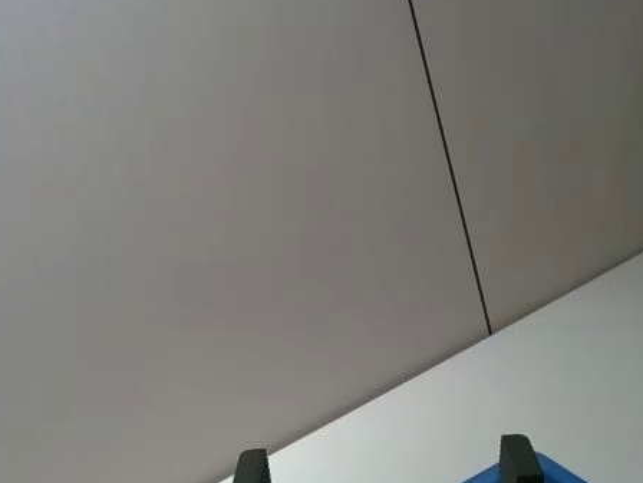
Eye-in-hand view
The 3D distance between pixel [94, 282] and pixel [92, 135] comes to 0.118 m.
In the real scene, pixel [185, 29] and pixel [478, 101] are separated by 0.308 m, point to point.
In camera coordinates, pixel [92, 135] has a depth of 0.465 m.
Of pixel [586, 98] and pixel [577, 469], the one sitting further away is pixel [586, 98].
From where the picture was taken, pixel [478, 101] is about 0.608 m away.
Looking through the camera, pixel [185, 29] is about 0.487 m away.
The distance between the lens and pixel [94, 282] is 0.475 m.
